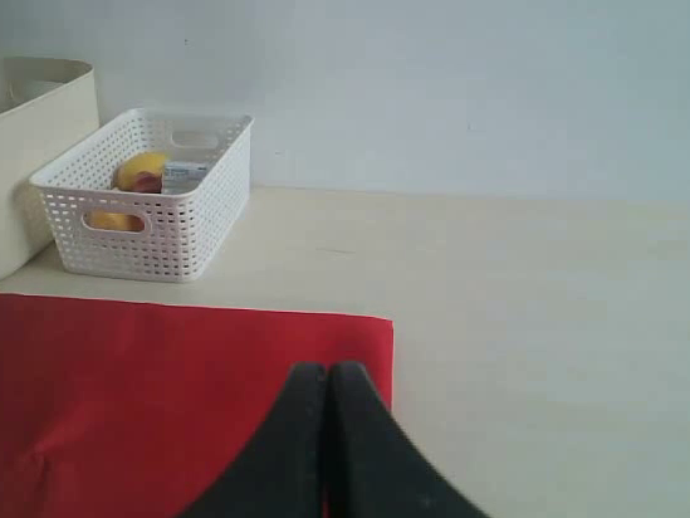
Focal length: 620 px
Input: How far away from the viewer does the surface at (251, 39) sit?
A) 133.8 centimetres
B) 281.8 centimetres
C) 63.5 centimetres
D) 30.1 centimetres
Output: C
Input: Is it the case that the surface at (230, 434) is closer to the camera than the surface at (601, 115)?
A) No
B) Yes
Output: B
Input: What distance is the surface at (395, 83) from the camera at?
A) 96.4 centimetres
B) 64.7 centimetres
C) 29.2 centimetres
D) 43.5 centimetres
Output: B
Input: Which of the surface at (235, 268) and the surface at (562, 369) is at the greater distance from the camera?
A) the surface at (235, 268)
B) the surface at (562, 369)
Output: A
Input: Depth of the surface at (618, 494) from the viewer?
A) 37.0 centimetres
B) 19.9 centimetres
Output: A
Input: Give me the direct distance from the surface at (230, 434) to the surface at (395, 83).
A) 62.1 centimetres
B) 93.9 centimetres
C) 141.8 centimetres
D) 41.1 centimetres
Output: D
